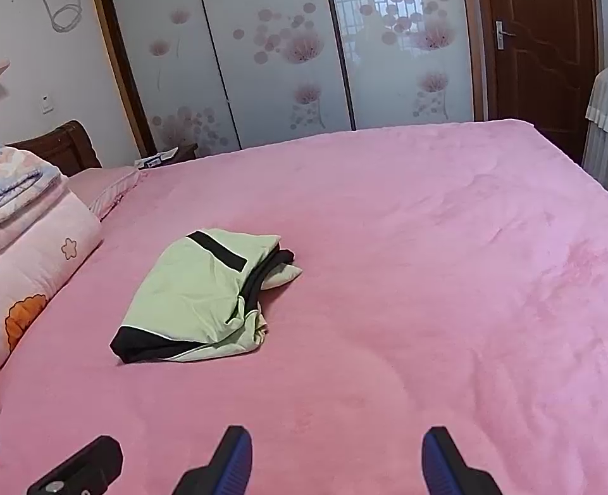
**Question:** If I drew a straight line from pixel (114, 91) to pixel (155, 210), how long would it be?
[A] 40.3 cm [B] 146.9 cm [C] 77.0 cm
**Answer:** [B]

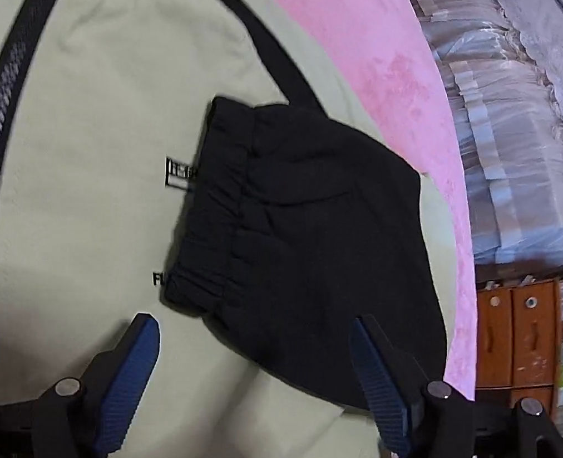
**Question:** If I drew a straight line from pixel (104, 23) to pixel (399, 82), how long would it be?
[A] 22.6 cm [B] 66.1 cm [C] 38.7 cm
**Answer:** [C]

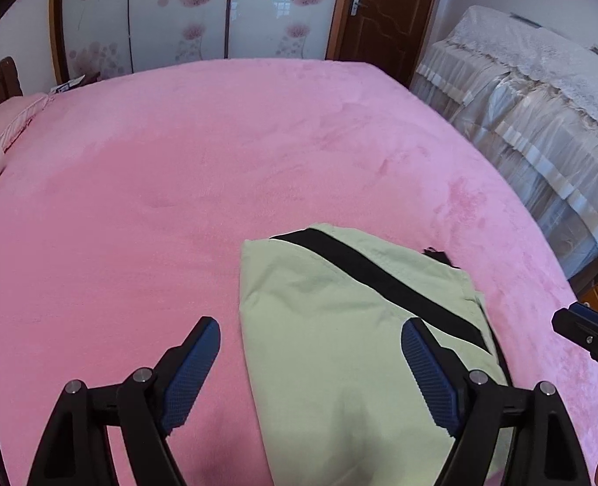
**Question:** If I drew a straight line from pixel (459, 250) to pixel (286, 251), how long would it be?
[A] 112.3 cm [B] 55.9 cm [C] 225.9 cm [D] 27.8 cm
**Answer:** [D]

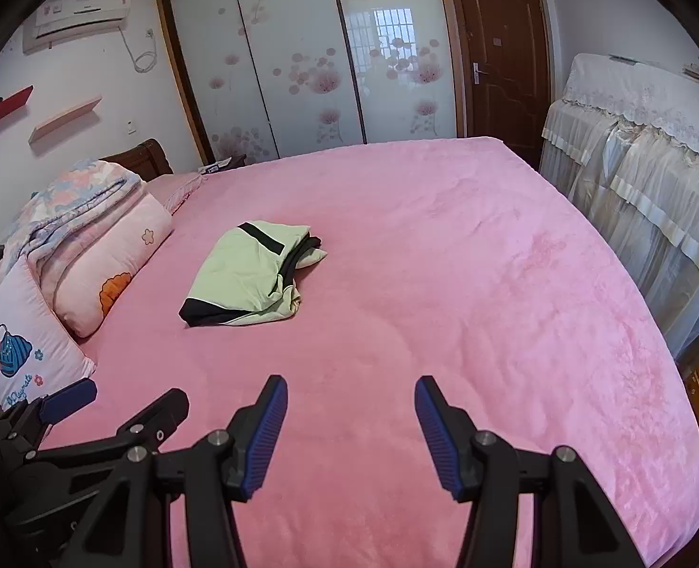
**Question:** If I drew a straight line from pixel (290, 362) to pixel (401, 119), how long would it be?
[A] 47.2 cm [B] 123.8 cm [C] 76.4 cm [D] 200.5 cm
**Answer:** [D]

